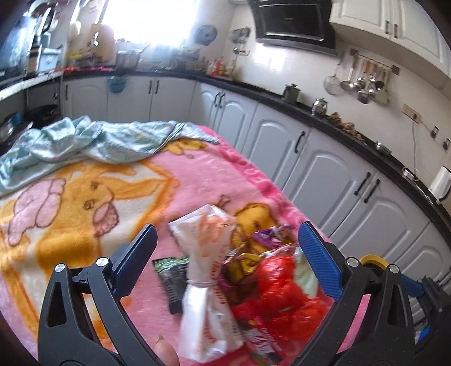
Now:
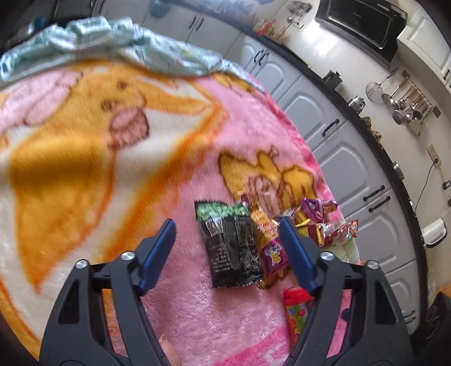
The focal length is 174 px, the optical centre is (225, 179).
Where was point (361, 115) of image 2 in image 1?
[328, 113]
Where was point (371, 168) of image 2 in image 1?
[350, 162]
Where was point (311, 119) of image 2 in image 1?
[280, 142]
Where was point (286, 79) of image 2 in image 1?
[247, 112]
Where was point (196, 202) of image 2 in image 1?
[153, 260]
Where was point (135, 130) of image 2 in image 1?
[109, 220]
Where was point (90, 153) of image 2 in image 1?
[84, 242]
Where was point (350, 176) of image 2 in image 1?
[334, 179]
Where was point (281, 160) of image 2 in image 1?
[233, 205]
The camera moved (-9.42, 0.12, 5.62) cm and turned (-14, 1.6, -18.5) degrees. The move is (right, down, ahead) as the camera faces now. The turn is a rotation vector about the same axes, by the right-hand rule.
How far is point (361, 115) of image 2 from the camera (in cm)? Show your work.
In image 1: (328, 113)
Lens distortion: too large to triangulate
Depth ≈ 96.4 cm
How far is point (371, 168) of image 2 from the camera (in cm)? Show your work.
In image 1: (350, 162)
Lens distortion: too large to triangulate
Depth ≈ 58.5 cm
